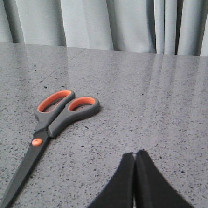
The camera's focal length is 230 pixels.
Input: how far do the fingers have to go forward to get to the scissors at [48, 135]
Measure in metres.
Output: Around 0.130 m.
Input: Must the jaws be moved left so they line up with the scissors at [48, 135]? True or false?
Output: True.
